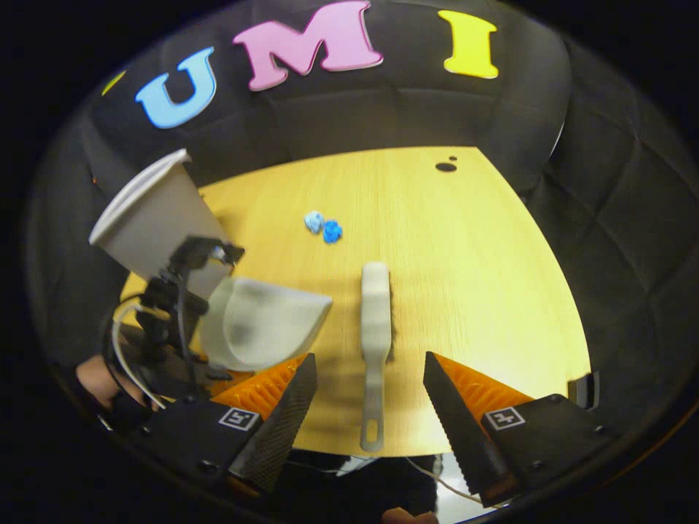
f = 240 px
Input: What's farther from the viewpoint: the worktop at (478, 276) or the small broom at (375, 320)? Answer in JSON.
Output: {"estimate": "worktop"}
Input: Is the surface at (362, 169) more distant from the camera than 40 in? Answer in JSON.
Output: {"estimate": false}
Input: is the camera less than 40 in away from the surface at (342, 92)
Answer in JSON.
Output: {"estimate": true}
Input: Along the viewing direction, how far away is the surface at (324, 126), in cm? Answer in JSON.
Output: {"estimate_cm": 56.8}
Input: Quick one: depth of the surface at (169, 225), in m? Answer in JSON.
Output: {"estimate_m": 0.278}
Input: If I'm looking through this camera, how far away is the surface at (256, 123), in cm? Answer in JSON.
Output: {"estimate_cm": 53.8}
